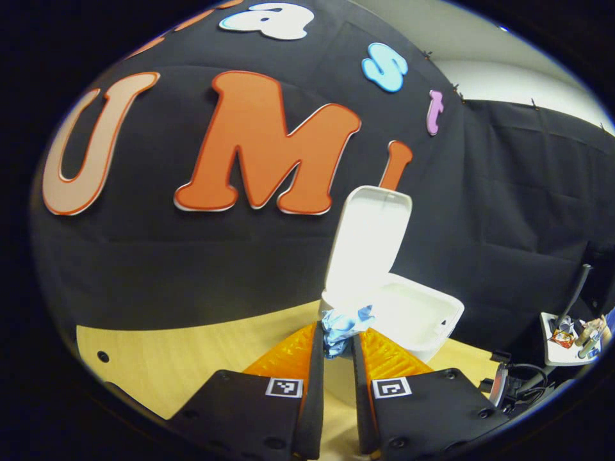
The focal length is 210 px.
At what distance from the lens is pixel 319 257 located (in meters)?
0.578

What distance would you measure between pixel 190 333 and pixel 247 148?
20.13 inches

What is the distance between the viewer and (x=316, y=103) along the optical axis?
377mm

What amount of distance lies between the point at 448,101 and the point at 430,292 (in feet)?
3.476

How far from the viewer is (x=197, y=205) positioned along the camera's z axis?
1.113 ft

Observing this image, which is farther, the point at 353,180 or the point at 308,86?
the point at 353,180

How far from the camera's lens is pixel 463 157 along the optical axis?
0.767 meters

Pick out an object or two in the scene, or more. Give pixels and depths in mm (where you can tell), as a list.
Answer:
- desk (184, 359)
- crumpled paper (342, 325): 122 mm
- bin (420, 321)

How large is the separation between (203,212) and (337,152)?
0.341 meters

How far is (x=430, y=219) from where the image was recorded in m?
0.821

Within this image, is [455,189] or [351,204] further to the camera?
[455,189]

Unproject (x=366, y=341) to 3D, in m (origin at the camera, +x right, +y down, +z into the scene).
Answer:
(0.034, 0.078, 0.106)

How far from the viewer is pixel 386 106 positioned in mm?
487

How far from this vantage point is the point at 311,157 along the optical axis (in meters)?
0.435

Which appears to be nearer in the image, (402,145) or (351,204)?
(351,204)

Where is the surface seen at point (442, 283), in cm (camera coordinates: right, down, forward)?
(64.7, 29.7, 80.3)

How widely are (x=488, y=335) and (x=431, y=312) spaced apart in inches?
29.63

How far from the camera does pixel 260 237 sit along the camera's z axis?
45.3 cm
